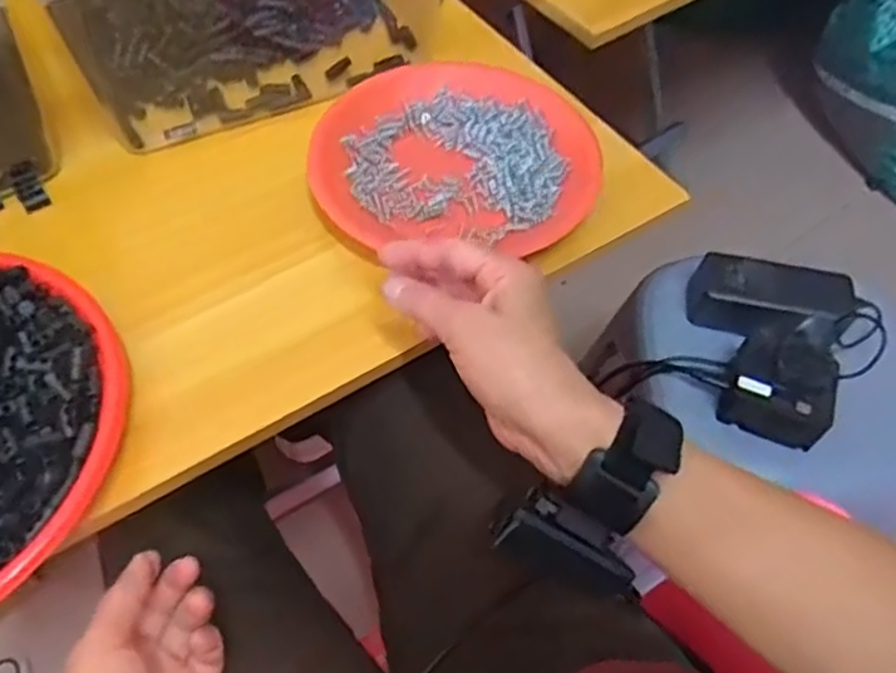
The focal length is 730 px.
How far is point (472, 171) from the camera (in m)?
0.503
